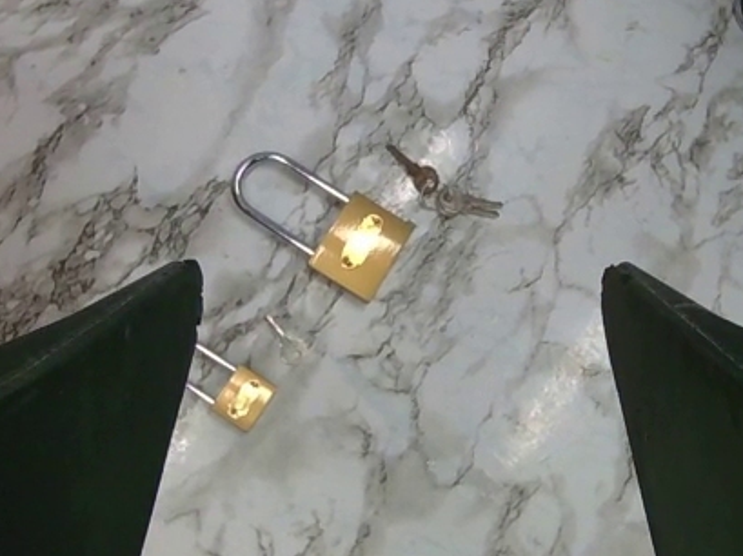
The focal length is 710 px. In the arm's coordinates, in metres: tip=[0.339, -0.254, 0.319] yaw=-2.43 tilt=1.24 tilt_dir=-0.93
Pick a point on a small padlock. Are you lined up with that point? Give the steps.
Small padlock: pixel (244, 395)
Spot straight below the gripper: (316, 394)
Offset right in the image ≈ -0.041 m
Offset up in the image ≈ -0.002 m
Image right, in the arm's axes = (cos(yaw), sin(yaw)) = (cos(-2.43), sin(-2.43)) = (-0.757, -0.653)
Image up, in the arm's axes = (-sin(yaw), cos(yaw)) = (0.653, -0.757)
Move = offset right · image right + offset up · image up = -0.041 · (-0.757, -0.653) + (-0.002) · (0.653, -0.757) = (0.030, 0.028) m
Target = tip + move = (0.339, -0.254) + (0.030, 0.028) = (0.369, -0.226) m
Distance to move = √(0.030² + 0.028²) = 0.041 m
Lined up (within 0.02 m)? 0.041 ≥ 0.02, so no
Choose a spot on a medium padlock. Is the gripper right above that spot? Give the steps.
Medium padlock: pixel (358, 246)
Spot straight below the gripper: (316, 394)
Offset right in the image ≈ 0.021 m
Offset up in the image ≈ 0.087 m
Image right, in the arm's axes = (cos(yaw), sin(yaw)) = (cos(-2.43), sin(-2.43)) = (-0.757, -0.653)
Image up, in the arm's axes = (-sin(yaw), cos(yaw)) = (0.653, -0.757)
Move = offset right · image right + offset up · image up = 0.021 · (-0.757, -0.653) + 0.087 · (0.653, -0.757) = (0.041, -0.080) m
Target = tip + move = (0.339, -0.254) + (0.041, -0.080) = (0.380, -0.334) m
Distance to move = √(0.041² + (-0.080)²) = 0.090 m
Lined up (within 0.02 m)? 0.090 ≥ 0.02, so no
